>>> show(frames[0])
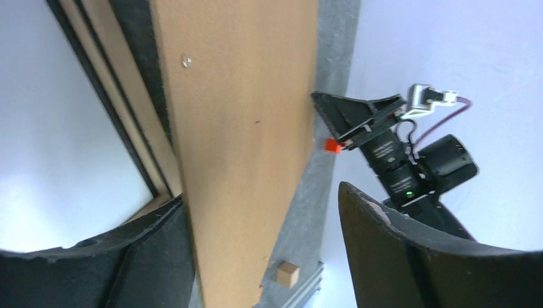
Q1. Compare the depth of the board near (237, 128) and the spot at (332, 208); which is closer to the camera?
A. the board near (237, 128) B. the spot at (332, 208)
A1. A

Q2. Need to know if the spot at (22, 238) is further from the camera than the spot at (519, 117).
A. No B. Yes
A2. A

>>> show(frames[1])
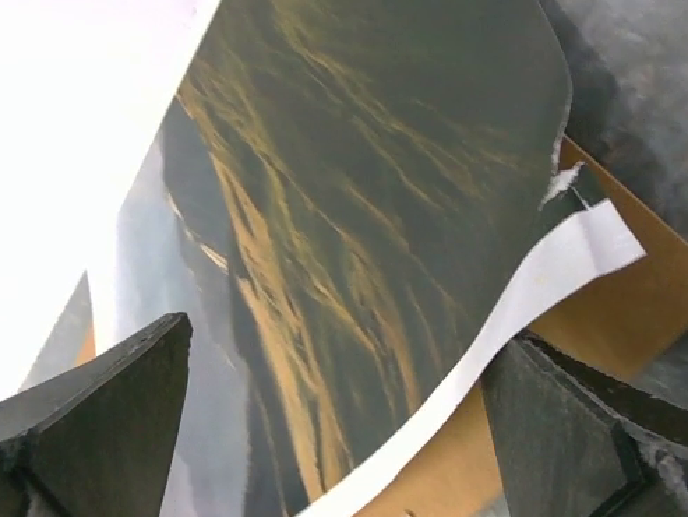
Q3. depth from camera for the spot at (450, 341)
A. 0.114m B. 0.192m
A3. B

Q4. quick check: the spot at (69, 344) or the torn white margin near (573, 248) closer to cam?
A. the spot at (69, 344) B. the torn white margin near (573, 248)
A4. B

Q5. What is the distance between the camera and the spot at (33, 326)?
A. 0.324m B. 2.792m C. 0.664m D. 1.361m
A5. C

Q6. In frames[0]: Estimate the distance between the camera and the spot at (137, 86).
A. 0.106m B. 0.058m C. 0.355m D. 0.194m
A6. D

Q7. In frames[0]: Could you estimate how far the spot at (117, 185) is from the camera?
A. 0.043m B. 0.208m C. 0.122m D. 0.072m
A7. B

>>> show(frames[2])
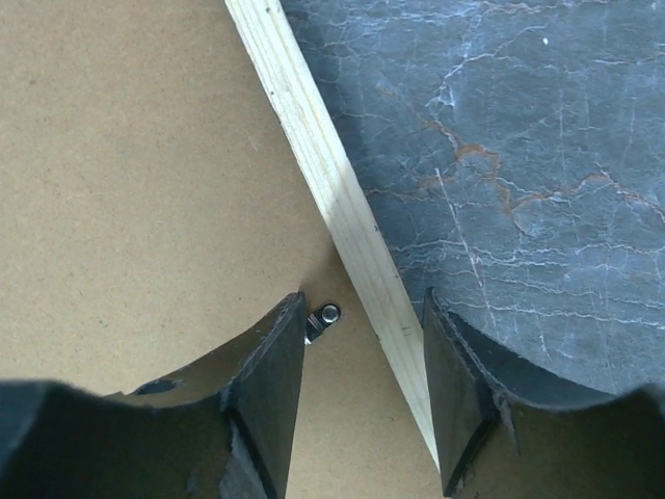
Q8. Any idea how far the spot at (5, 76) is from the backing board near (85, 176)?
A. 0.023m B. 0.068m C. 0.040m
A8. C

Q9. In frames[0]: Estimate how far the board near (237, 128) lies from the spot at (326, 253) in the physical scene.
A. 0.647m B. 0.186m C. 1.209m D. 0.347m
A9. A

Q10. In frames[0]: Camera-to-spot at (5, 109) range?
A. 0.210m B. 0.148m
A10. B

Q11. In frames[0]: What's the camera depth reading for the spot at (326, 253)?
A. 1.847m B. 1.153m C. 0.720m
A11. C

